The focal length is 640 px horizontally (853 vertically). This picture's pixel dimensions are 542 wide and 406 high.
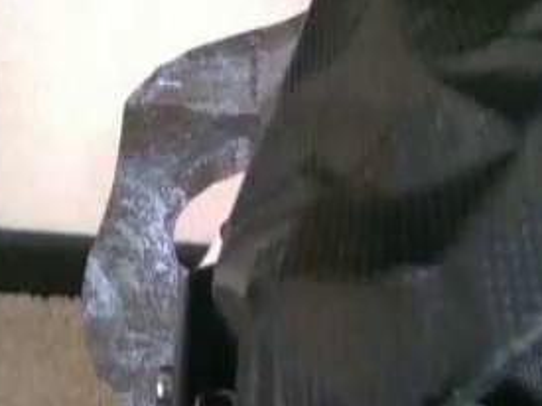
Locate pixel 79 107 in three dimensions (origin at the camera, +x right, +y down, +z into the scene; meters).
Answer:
(-0.134, -0.050, 0.444)

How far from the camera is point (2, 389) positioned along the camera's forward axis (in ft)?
1.542

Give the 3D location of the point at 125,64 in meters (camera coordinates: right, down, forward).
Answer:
(-0.100, -0.070, 0.435)

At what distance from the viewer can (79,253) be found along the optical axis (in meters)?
0.518

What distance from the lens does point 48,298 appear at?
52.8cm

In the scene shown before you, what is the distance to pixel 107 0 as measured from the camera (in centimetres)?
40.5

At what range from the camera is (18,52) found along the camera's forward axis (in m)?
0.407

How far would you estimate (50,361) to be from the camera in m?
0.499

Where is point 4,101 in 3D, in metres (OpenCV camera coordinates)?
(-0.180, -0.051, 0.424)

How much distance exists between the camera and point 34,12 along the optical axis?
395 mm

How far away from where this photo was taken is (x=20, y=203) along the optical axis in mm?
480

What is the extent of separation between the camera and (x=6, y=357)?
19.09 inches

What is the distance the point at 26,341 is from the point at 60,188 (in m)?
0.100
